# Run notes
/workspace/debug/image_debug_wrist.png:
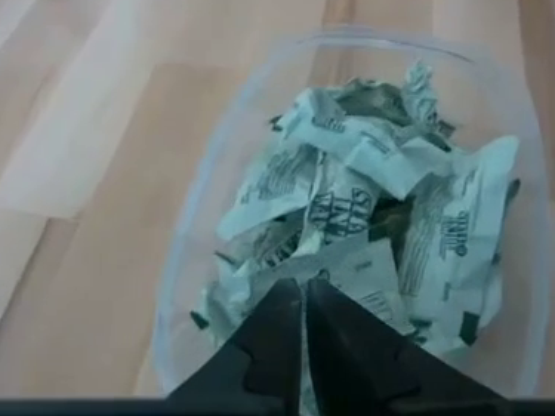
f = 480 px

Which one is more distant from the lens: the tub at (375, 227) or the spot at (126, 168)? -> the spot at (126, 168)
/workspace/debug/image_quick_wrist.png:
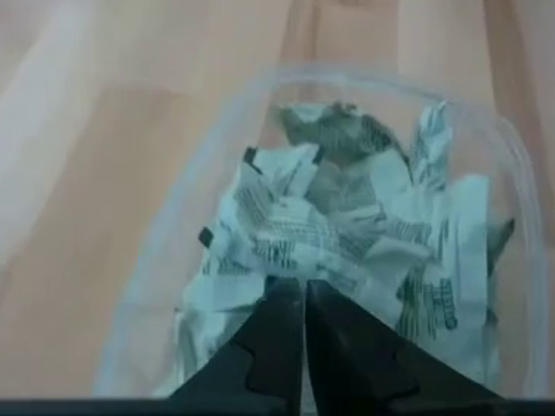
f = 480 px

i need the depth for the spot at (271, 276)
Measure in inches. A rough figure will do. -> 5 in, roughly.
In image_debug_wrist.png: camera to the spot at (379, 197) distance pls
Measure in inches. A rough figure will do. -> 6 in or so.
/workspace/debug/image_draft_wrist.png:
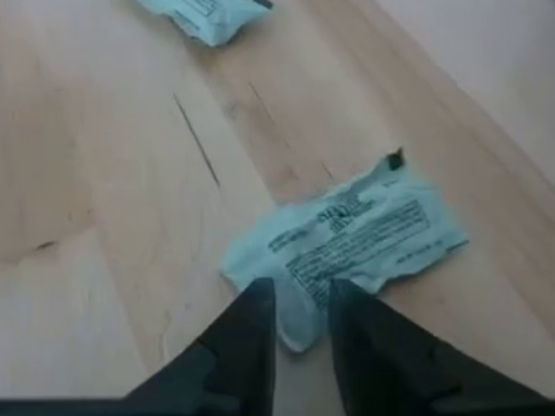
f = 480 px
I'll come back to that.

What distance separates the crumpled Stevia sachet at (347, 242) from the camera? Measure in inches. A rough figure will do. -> I'd estimate 5 in.
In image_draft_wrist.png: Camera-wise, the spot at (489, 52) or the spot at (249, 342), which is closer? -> Going with the spot at (249, 342).
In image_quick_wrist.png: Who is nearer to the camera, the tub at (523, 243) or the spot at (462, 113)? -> Closer: the tub at (523, 243)
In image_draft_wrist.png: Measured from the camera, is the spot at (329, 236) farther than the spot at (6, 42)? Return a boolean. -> false
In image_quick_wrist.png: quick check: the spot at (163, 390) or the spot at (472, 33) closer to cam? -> That's the spot at (163, 390).
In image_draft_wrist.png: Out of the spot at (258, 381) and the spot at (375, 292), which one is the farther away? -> It's the spot at (375, 292).
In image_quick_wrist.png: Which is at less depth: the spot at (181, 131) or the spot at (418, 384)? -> Going with the spot at (418, 384).
